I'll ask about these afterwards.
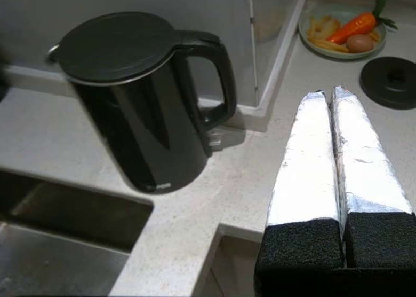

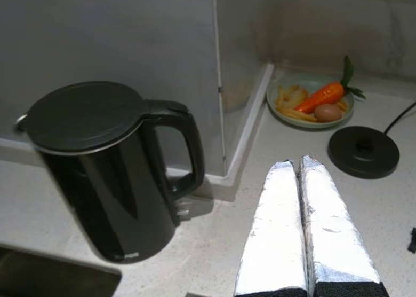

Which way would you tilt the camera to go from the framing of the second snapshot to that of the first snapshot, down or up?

down

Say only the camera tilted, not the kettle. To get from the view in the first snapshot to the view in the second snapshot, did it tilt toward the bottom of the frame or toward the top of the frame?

toward the top of the frame

